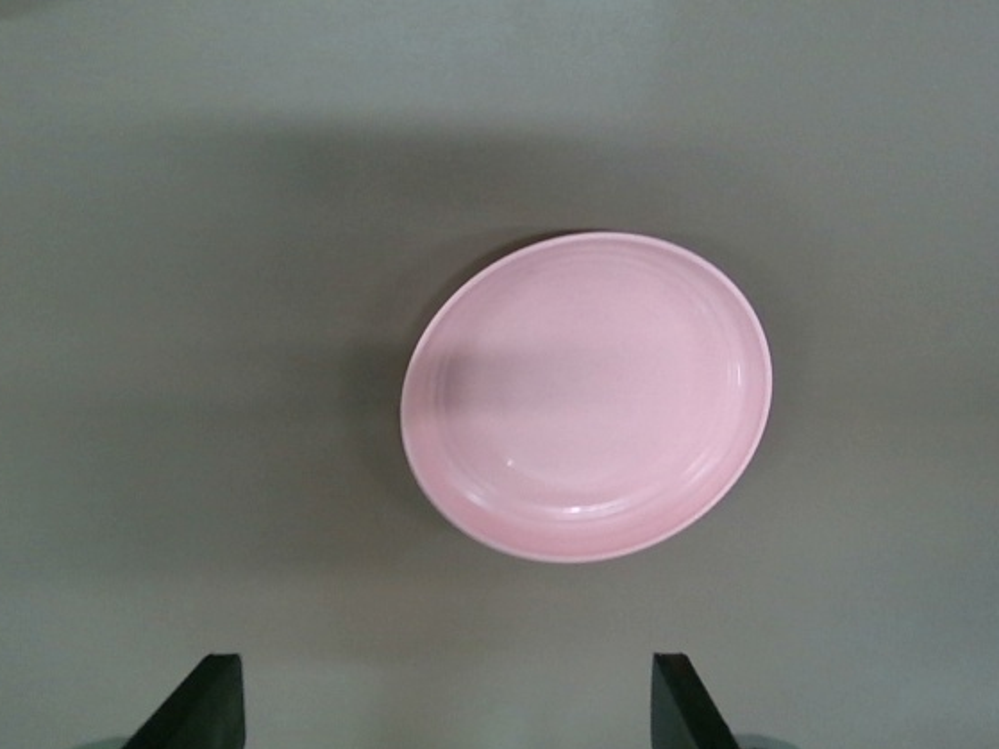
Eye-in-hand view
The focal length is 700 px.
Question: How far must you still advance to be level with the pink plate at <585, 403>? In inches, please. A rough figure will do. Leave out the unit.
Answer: 9

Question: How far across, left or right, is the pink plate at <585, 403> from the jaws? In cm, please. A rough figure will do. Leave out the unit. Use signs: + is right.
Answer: 6

